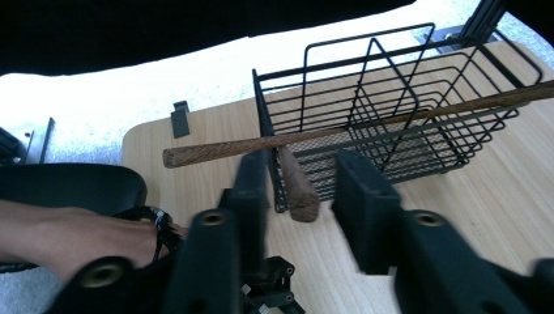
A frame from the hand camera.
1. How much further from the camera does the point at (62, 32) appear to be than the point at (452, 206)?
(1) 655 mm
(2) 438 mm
1
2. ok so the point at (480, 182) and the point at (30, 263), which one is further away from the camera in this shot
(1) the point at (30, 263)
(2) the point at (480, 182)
2
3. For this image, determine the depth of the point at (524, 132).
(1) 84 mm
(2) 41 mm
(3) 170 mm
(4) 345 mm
4
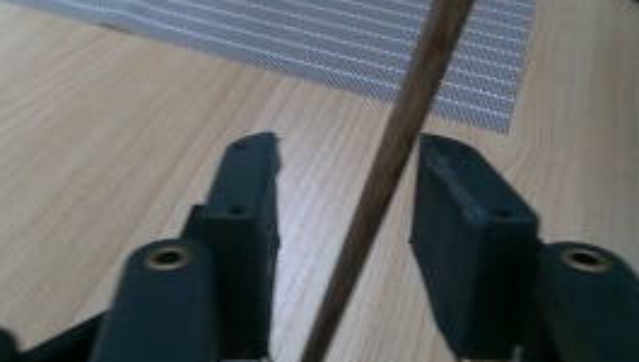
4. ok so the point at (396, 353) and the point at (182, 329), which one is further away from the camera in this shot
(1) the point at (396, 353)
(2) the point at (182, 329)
1
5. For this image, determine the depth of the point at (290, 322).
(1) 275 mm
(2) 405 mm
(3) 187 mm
3
